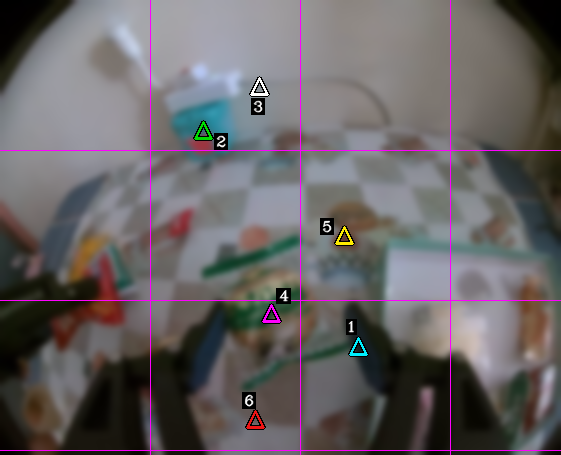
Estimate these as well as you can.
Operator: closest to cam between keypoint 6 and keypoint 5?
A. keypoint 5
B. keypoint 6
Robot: B
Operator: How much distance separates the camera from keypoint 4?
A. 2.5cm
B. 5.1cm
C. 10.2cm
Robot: C
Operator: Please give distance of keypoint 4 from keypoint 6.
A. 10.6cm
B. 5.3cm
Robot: A
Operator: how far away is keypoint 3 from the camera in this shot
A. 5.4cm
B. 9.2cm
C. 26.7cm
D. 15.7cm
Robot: C
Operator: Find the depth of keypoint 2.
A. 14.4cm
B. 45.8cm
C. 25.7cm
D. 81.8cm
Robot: C
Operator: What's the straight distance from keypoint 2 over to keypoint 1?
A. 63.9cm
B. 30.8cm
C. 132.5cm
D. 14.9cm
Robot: B
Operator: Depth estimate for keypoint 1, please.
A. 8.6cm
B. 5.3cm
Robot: A
